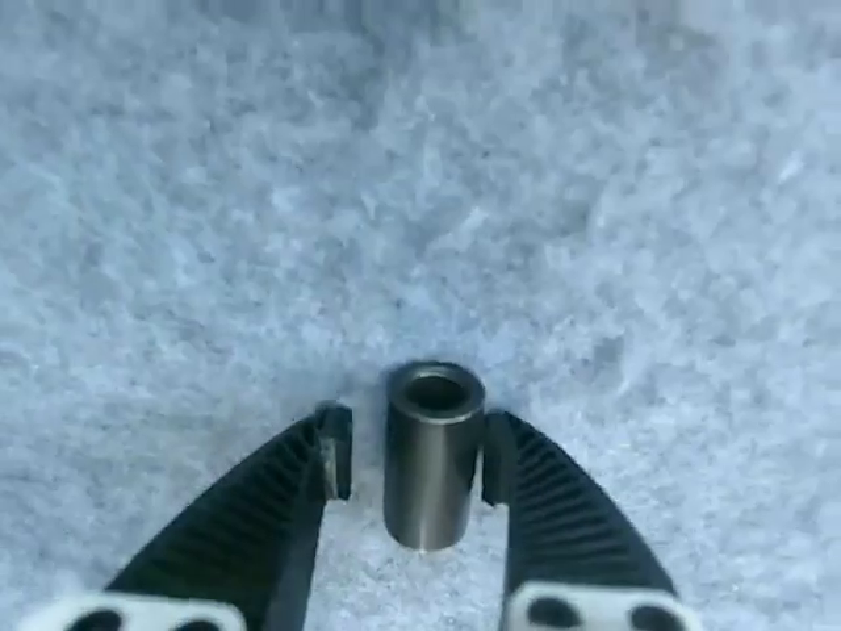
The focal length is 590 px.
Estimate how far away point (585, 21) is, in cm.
9.0
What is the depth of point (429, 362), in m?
0.120
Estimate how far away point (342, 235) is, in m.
0.108
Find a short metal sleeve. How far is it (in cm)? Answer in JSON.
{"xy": [432, 460], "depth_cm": 10.8}
